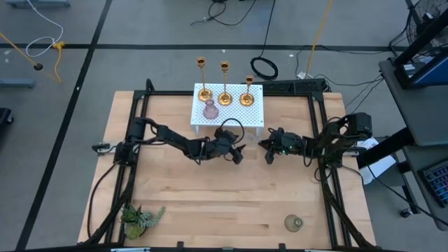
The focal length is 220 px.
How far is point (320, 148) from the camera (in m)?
0.87
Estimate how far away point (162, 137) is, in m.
0.73
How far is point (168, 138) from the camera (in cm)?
75.1
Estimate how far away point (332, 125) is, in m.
0.74
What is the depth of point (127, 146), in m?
0.82
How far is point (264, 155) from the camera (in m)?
0.95
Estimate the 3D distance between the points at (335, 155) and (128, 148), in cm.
80.2
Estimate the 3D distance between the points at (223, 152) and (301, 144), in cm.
31.8
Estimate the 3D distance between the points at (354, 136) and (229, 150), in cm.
47.5
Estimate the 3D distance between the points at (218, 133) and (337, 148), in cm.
48.6
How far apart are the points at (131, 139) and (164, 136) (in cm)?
10.1
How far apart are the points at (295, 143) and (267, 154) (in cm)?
13.5
